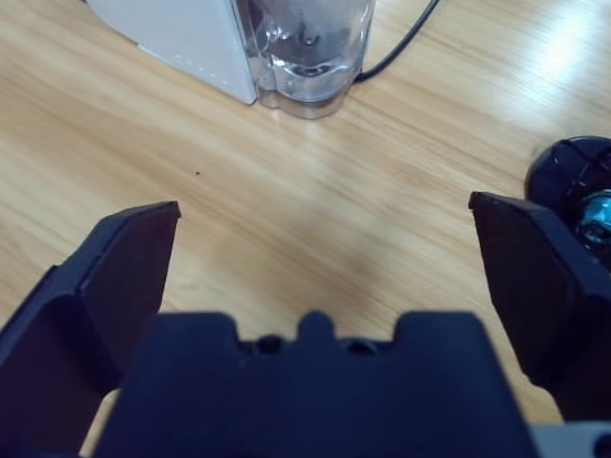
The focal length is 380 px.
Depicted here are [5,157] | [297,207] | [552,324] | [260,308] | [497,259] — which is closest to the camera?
[552,324]

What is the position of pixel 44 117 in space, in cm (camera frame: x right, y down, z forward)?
(-22.6, -9.6, 33.2)

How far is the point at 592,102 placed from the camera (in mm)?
316

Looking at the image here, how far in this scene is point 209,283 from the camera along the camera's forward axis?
285 millimetres

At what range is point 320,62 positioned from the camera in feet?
0.856

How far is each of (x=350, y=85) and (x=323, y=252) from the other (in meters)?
0.143

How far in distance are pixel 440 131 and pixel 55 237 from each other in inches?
12.53

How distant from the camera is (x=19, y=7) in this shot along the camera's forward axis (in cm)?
37.1

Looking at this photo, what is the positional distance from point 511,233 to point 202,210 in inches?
9.69

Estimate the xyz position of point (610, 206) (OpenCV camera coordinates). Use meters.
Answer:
(0.201, -0.015, 0.246)

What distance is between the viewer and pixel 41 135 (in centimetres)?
32.7

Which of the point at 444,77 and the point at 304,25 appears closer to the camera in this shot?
the point at 304,25

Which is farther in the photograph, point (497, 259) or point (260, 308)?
point (260, 308)

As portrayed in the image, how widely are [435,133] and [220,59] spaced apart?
180mm

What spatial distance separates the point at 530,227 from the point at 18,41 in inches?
17.98

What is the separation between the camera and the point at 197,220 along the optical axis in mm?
299

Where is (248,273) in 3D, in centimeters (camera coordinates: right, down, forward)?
(-4.2, 3.3, 28.6)

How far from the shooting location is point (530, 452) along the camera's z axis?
0.042 m

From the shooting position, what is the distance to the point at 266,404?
4.7 centimetres

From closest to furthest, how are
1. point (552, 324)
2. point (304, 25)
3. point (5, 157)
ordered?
point (552, 324)
point (304, 25)
point (5, 157)

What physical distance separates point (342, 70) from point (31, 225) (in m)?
0.270

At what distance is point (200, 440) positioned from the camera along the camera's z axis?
0.045m

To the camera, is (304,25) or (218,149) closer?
(304,25)
